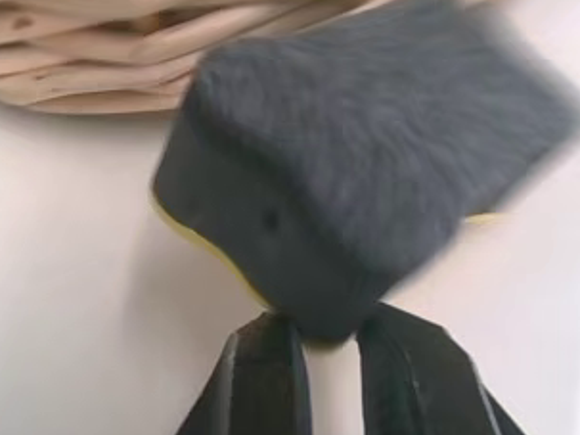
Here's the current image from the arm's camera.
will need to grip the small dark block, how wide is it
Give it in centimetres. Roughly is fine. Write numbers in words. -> three centimetres
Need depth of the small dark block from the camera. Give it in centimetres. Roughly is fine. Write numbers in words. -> eight centimetres
